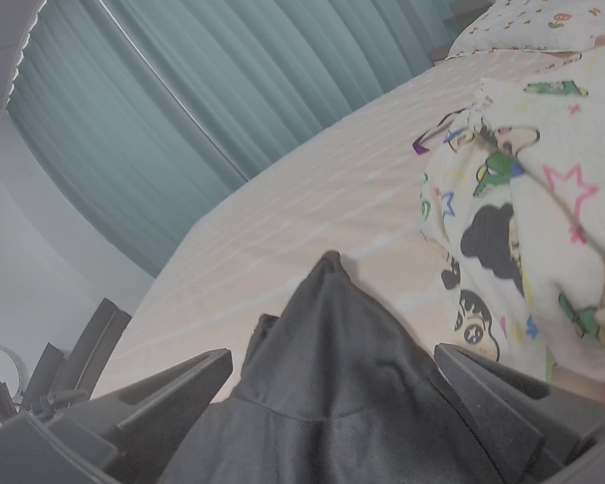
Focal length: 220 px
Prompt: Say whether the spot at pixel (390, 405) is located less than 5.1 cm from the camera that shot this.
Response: No

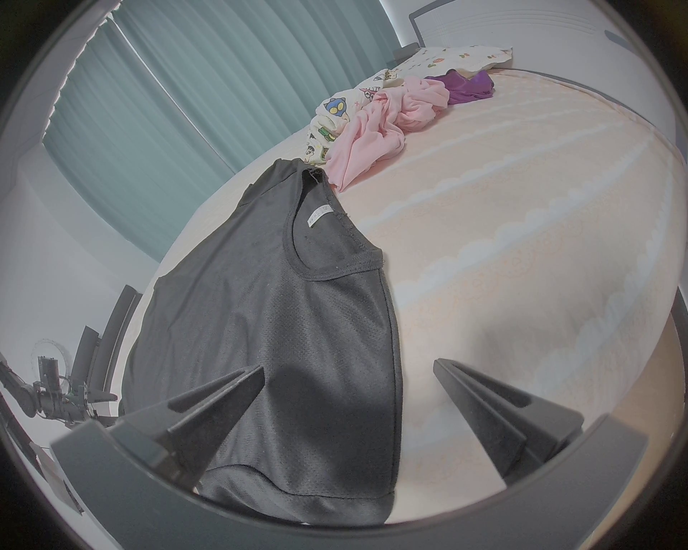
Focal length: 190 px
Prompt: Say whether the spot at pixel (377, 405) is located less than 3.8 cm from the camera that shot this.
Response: No

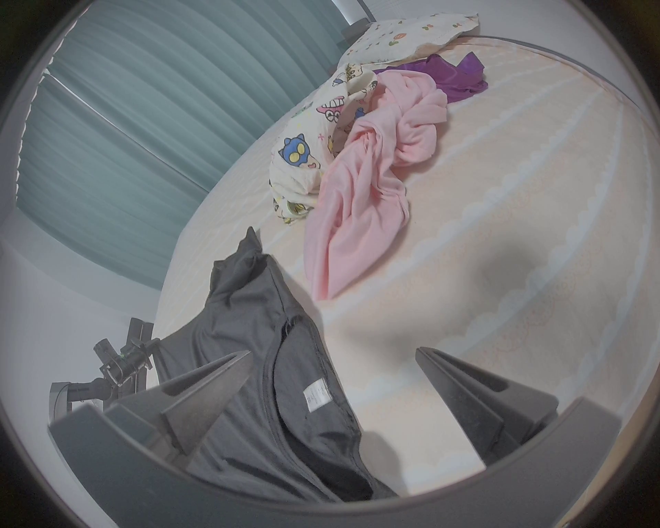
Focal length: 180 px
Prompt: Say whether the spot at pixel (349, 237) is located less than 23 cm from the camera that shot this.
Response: Yes

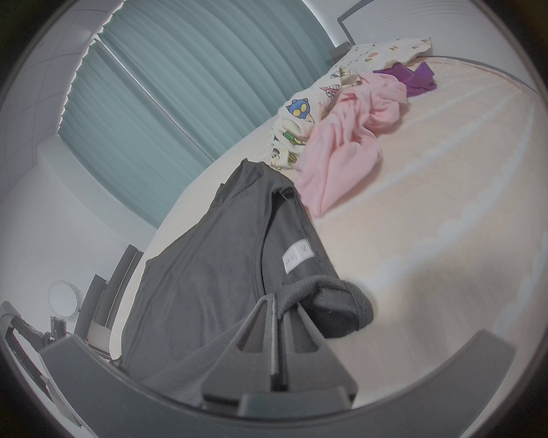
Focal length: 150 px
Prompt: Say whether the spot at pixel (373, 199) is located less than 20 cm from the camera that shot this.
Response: Yes

